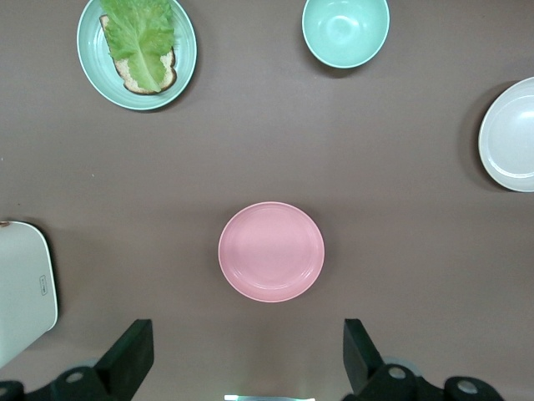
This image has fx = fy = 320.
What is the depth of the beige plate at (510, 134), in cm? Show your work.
True span ≈ 16.9 cm
Edge pixels: (506, 89), (506, 188)
Span in the image = 188 - 89 = 99 px
Depth = focal length × true span / span in the image = 320 × 16.9 / 99 = 54.6 cm
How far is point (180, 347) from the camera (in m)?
0.672
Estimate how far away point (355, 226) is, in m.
0.614
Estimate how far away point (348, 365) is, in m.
0.141
